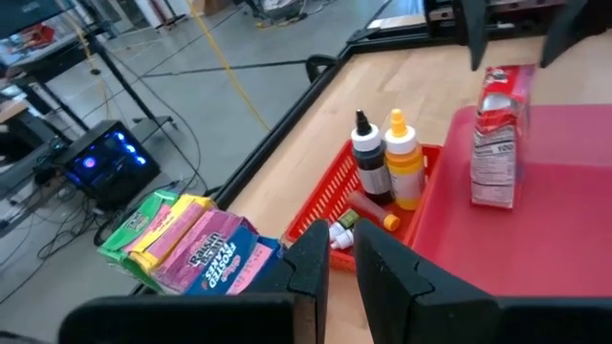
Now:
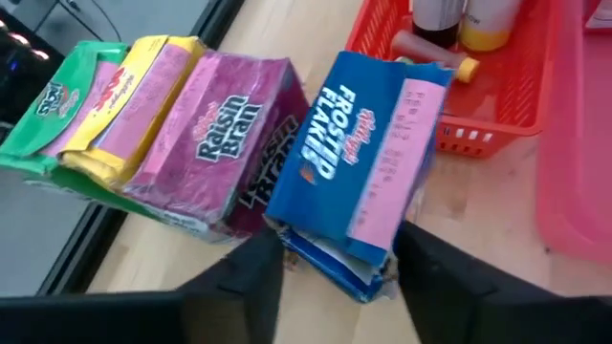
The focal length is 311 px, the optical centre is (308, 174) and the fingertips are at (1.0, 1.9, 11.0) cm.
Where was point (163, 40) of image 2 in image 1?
[192, 199]
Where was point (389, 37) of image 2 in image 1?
[349, 193]
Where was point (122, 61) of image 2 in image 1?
[172, 206]
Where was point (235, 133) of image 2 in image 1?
[209, 252]
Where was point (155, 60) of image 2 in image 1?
[185, 210]
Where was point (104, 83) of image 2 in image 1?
[160, 216]
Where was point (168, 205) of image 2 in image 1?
[169, 285]
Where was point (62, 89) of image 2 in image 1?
[141, 216]
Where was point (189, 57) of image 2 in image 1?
[202, 209]
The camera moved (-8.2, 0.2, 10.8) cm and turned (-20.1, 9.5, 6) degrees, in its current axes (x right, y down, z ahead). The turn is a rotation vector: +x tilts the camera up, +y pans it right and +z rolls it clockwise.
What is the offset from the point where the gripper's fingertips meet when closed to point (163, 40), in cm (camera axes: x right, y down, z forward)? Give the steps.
Match in image 1: (192, 199)
Lens distortion: small
Corrected for the turn = (192, 199) rotated by (20.1, -9.5, -6) degrees = (122, 102)
Shift in y = 102 − 40 = 62 px
Pixels from centre = 102 − 174 = -72 px
Depth = (focal length × move down − pixels from centre × move ahead) / shift = (311 × 0.2 − (-72) × 10.8) / 62 = (62.2 − (-777.6)) / 62 = 839.8 / 62 = 13.5 cm
Right of the camera = (x − centre x) × depth / focal length = (163 − 308) × 13.5 / 311 = -6.3 cm
Down from the camera = (y − centre y) × depth / focal length = (40 − 174) × 13.5 / 311 = -5.8 cm
From the fingertips = (right, down, depth) − fingertips = (-6.3, -5.8, 13.5) − (1.0, 1.9, 11.0) = (-7.3, -7.7, 2.5) cm
Between the fingers? no
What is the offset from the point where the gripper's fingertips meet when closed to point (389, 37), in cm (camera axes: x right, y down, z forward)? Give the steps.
Match in image 1: (349, 193)
Lens distortion: small
Corrected for the turn = (349, 193) rotated by (20.1, -9.5, -6) degrees = (293, 80)
Shift in x = 293 − 389 = -96 px
Pixels from centre = 293 − 308 = -15 px
Depth = (focal length × move right − pixels from centre × move ahead) / shift = (311 × (-8.2) − (-15) × 10.8) / (-96) = (-2550.2 − (-162)) / (-96) = -2388.2 / (-96) = 24.9 cm
Right of the camera = (x − centre x) × depth / focal length = (389 − 308) × 24.9 / 311 = 6.5 cm
Down from the camera = (y − centre y) × depth / focal length = (37 − 174) × 24.9 / 311 = -11.0 cm
From the fingertips = (right, down, depth) − fingertips = (6.5, -11.0, 24.9) − (1.0, 1.9, 11.0) = (5.5, -12.9, 13.9) cm
Between the fingers? no
